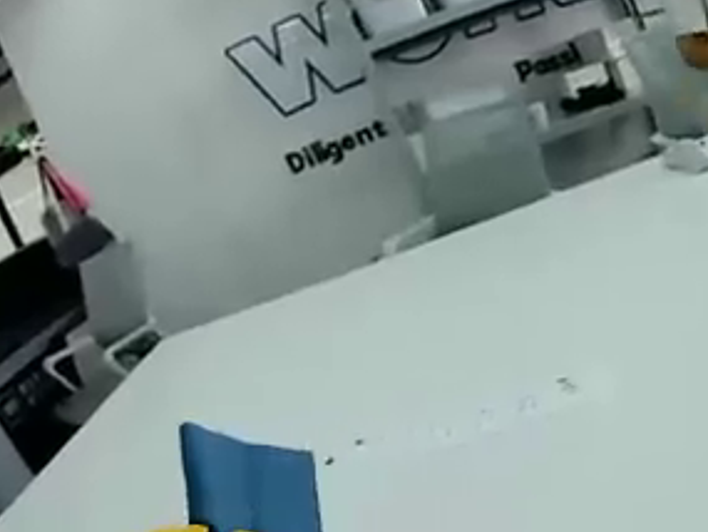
closer to viewer the spot at [152, 105] vs the spot at [349, 334] ... The spot at [349, 334].
closer to viewer the spot at [224, 36] vs the spot at [28, 401] ... The spot at [28, 401].
closer to viewer the spot at [532, 421] vs the spot at [455, 45] ... The spot at [532, 421].
